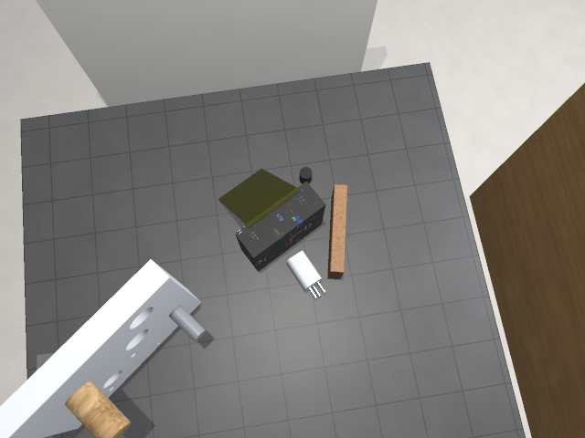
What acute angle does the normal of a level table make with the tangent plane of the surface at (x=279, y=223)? 90°.
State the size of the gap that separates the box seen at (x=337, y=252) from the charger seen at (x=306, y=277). 10 mm.
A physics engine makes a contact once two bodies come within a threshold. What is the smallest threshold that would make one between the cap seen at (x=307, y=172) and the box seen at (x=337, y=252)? 35 mm.
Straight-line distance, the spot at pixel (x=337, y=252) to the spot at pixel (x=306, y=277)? 52 mm.
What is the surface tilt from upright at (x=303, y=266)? 90°.
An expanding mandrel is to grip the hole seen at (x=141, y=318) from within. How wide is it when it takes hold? 30 mm.
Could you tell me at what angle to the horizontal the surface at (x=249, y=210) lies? 52°.
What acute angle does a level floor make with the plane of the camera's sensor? 16°.
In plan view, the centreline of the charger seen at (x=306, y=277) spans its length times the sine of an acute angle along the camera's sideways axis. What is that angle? 34°.
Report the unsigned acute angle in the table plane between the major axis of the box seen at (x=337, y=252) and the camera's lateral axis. 86°.
